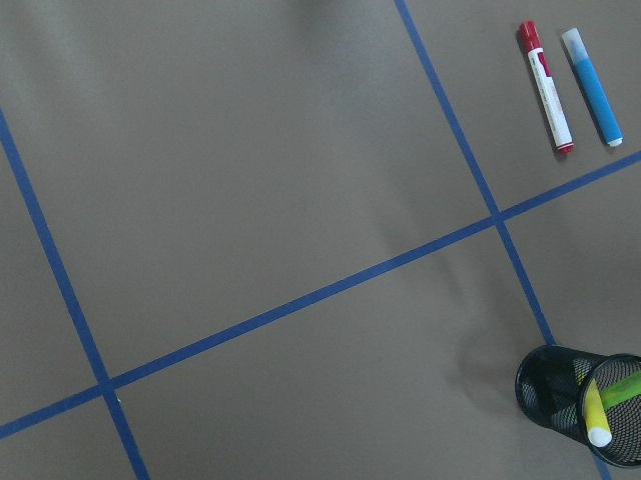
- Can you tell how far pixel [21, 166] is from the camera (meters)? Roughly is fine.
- 0.41 m
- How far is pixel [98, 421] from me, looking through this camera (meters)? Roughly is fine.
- 0.40 m
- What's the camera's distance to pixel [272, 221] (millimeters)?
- 438 mm
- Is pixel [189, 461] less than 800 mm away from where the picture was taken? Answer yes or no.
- yes
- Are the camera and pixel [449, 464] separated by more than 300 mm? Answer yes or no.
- yes
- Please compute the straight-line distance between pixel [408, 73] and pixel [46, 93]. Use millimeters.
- 343 mm
